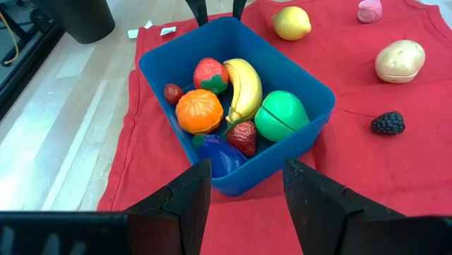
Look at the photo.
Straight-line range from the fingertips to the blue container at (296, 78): 14 centimetres.
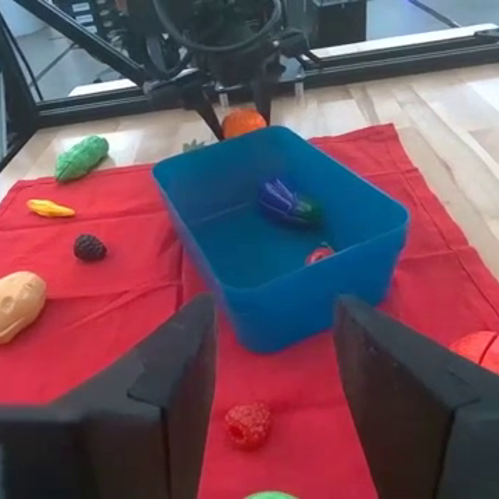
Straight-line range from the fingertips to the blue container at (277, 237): 28 centimetres.
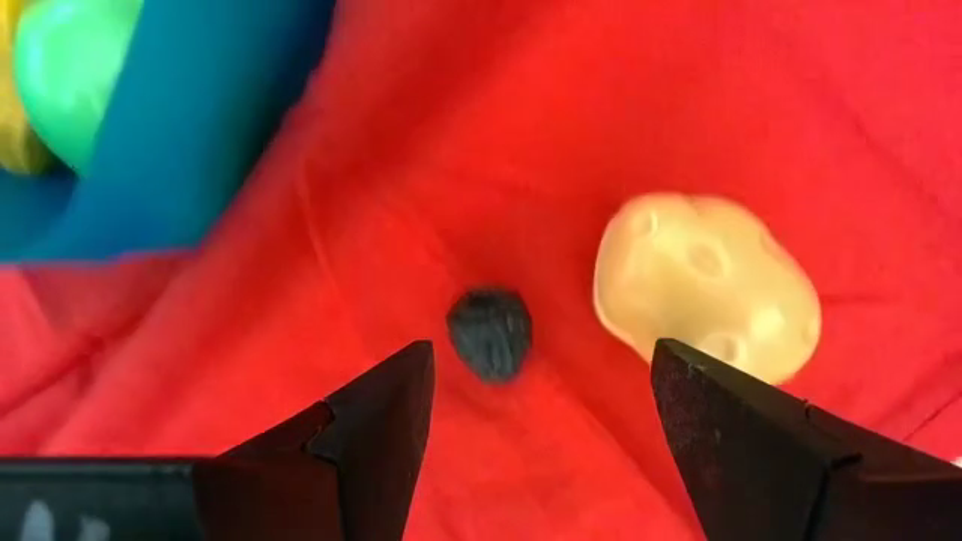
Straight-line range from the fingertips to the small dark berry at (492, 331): 3 centimetres.
